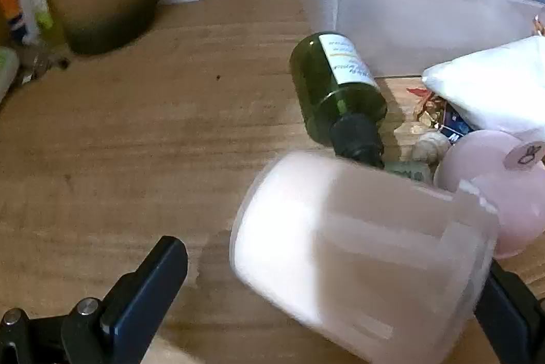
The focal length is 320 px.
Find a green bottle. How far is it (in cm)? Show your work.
Location: (341, 99)
Edge pixels: (302, 113), (379, 92)
Apparent size = sqrt((379 - 302)^2 + (113 - 92)^2) = 80 px
Physical size: about 3.8 cm
Distance = focal length * physical size / apparent size = 320 * 3.8 / 80 = 15.2 cm
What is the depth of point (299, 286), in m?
0.082
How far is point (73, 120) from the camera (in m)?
0.163
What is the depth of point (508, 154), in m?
0.113
